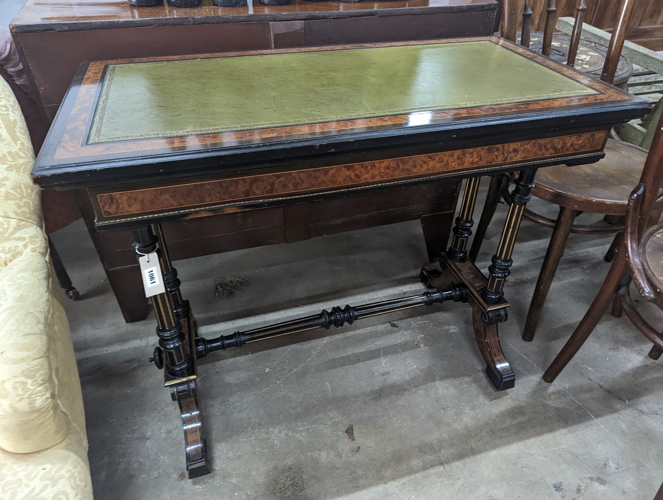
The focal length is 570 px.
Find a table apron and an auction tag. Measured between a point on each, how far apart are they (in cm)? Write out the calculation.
Table apron: at (332, 178), depth ≈ 82.2 cm
Auction tag: at (151, 274), depth ≈ 87.0 cm
Offset across the image ≈ 31.2 cm
Depth offset = 87.0 − 82.2 = 4.8 cm
Straight-line distance = √(offset across the image² + depth offset²) = √(31.2² + 4.8²) = 31.6 cm
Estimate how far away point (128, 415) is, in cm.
113.5
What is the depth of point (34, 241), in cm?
100.2
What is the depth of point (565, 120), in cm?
86.6
